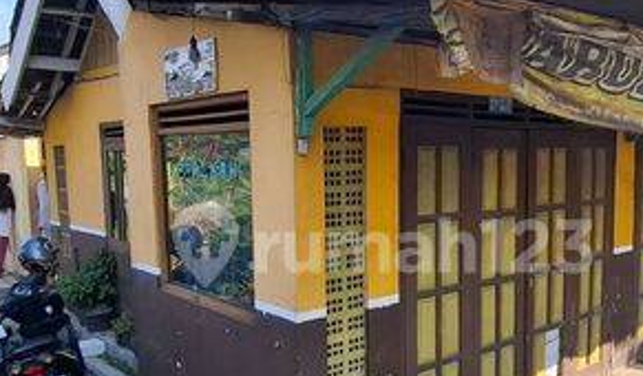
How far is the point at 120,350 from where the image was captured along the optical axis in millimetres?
7309

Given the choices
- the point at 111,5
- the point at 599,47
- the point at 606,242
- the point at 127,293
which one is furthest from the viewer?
the point at 127,293

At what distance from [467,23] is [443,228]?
81.7 inches

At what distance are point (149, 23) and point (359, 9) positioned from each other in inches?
95.3

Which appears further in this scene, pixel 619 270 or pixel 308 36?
pixel 619 270

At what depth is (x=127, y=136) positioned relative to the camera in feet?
19.2

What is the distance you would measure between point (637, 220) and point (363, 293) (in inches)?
146

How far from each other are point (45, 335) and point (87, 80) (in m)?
3.38

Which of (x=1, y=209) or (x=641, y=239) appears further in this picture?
(x=1, y=209)

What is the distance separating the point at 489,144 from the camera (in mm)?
5174

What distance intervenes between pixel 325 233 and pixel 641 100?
202cm

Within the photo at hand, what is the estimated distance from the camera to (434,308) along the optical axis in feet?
16.0

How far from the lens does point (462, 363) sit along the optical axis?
5.10 meters

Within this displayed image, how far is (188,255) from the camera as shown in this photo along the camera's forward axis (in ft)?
17.3

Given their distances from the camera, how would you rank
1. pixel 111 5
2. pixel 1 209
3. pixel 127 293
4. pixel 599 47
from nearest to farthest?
pixel 599 47
pixel 111 5
pixel 127 293
pixel 1 209

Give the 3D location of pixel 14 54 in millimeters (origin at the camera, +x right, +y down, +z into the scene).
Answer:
(-3186, -1373, 7787)

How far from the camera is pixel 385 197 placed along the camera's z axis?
4.44m

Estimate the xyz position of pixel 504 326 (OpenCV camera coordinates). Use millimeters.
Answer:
(1496, 1121, 5449)

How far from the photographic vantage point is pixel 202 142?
500 centimetres

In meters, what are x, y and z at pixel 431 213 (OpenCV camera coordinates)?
(0.79, 0.19, 4.84)

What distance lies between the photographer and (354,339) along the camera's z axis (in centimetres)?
437

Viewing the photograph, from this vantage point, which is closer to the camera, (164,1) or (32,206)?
(164,1)

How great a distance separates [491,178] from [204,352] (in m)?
2.49
